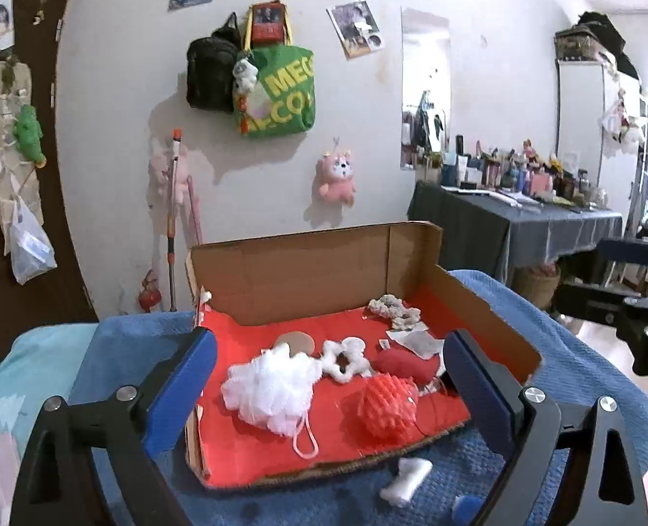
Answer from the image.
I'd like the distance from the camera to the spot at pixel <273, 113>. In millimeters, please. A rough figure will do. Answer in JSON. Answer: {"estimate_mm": 1037}
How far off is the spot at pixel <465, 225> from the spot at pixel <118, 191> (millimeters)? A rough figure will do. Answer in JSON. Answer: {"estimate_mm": 1552}
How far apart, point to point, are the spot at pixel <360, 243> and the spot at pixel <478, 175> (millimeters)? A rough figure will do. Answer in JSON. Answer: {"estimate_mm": 1258}
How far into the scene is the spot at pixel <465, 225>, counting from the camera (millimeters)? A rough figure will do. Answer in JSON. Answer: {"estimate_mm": 1092}
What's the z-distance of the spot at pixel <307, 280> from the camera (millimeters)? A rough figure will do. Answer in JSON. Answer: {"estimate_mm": 428}
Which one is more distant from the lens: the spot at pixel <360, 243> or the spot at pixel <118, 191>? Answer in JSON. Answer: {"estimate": "spot at pixel <118, 191>"}
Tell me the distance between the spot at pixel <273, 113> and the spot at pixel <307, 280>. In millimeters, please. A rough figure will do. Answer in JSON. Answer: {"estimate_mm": 872}
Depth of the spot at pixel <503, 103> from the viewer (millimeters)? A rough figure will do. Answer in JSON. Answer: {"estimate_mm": 1353}
